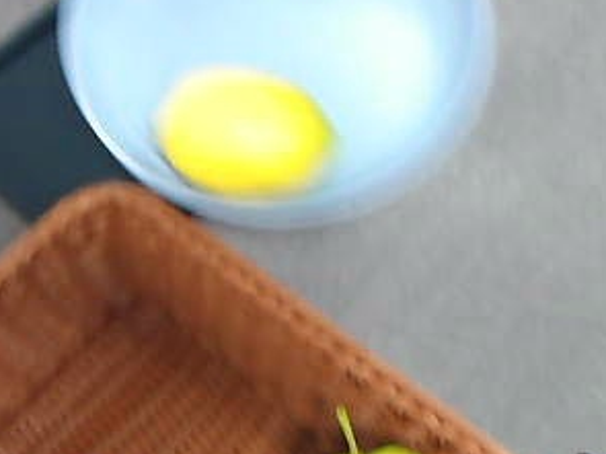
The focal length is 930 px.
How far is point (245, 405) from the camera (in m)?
0.46
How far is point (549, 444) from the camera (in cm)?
44.5
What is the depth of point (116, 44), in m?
0.51
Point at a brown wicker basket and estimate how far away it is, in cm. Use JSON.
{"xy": [124, 342], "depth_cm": 47.3}
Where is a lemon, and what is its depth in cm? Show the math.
Location: (243, 134)
Edges: (157, 132), (333, 132)
Size in pixels = 333 - 157 = 176 px
Real size ≈ 9.0 cm
Distance = focal length × real size / size in pixels = 930 × 9.0 / 176 = 47.6 cm
